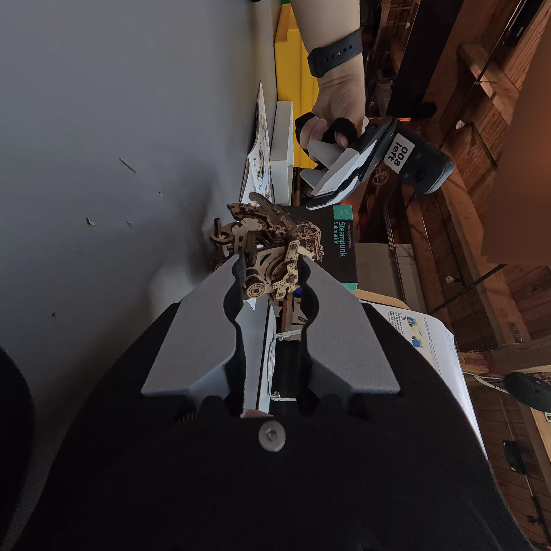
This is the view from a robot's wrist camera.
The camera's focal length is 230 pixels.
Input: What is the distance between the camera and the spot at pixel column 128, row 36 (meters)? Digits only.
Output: 0.09
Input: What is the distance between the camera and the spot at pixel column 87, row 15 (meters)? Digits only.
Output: 0.07
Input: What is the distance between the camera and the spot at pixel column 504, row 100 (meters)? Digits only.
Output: 2.82
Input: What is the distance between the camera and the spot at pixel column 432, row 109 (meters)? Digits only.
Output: 4.35
